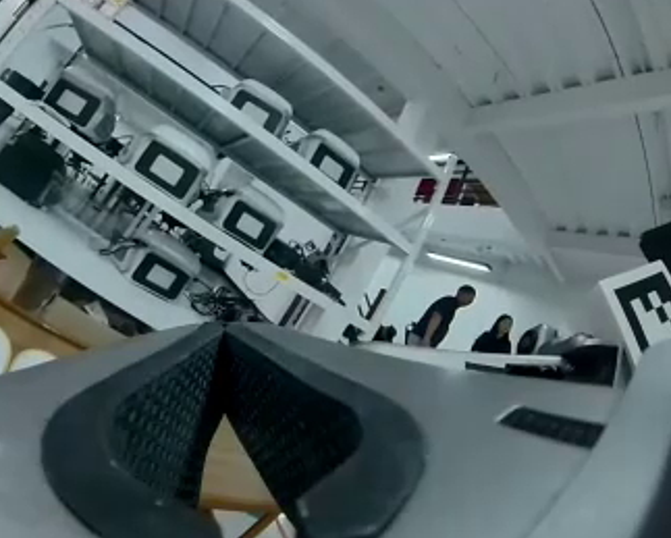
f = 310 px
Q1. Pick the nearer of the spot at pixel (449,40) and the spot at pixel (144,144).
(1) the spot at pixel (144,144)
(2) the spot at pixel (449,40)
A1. (1)

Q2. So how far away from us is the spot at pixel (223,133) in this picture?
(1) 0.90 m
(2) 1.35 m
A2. (2)

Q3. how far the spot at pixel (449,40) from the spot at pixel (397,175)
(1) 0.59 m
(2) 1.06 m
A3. (2)

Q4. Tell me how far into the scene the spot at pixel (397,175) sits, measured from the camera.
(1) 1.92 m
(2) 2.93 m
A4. (1)

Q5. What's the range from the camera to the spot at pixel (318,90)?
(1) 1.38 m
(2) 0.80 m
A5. (1)

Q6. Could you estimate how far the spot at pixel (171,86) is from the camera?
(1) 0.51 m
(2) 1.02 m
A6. (2)

